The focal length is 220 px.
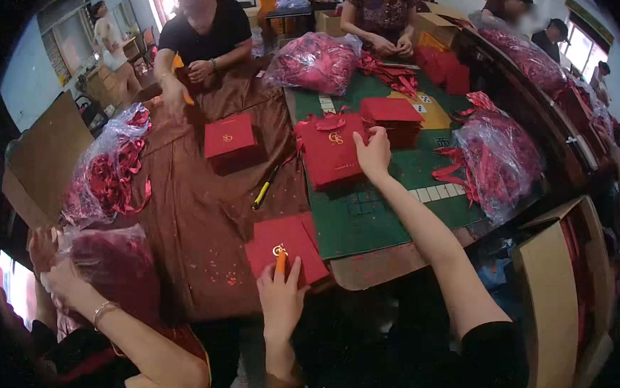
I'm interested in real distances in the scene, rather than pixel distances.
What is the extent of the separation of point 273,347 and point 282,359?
0.035 metres

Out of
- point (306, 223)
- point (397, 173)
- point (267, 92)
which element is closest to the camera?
point (306, 223)

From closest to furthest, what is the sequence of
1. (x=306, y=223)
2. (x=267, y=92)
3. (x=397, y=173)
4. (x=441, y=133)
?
(x=306, y=223), (x=397, y=173), (x=441, y=133), (x=267, y=92)

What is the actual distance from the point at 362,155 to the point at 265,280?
31.5 centimetres

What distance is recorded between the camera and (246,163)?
57.5cm

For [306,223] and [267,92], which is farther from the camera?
[267,92]

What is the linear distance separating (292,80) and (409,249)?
0.635m

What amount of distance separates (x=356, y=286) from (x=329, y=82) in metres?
0.593

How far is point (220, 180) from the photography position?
553 millimetres

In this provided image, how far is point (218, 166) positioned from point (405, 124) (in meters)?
0.553

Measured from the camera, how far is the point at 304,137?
0.499 meters

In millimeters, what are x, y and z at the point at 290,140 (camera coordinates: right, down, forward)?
(-56, -150, 604)

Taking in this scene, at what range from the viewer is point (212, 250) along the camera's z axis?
1.509 ft

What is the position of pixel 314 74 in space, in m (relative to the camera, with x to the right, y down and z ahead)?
(0.012, -0.389, 0.635)

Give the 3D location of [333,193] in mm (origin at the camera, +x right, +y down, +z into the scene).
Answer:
(53, -2, 497)

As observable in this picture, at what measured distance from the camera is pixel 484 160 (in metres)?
0.443

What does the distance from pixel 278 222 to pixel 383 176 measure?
9.86 inches

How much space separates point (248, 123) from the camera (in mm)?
587

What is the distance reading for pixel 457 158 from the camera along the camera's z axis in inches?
20.52

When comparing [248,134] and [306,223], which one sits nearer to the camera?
[306,223]

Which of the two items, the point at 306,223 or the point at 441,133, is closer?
the point at 306,223

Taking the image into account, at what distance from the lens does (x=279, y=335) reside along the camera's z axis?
1.054 ft

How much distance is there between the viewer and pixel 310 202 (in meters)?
0.501
